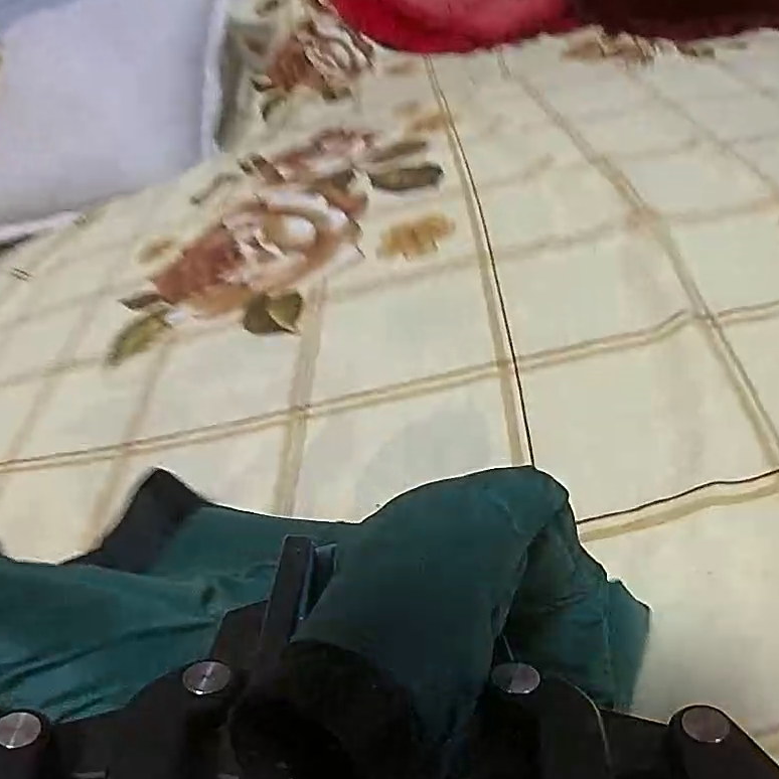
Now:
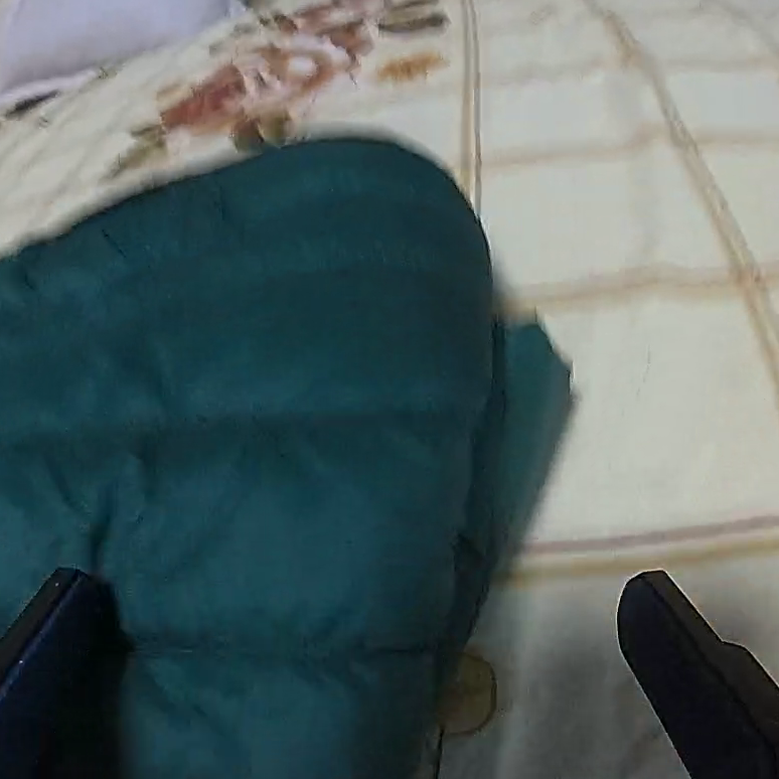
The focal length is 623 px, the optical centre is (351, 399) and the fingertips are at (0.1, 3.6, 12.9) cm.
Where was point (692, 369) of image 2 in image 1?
[747, 579]
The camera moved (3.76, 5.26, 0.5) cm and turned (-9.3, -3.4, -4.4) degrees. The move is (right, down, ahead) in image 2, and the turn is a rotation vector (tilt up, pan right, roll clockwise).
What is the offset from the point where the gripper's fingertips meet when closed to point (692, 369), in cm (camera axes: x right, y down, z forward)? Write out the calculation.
In image 1: (747, 579)
Lens distortion: too large to triangulate
Depth by eye ≈ 17.0 cm
Right of the camera ≈ 10.5 cm
Down from the camera ≈ -0.9 cm
Offset = (right, down, depth) - fingertips = (10.5, -0.9, 17.0) - (0.1, 3.6, 12.9) = (10.4, -4.5, 4.1) cm
If I closed now, would that point be between the fingertips? no
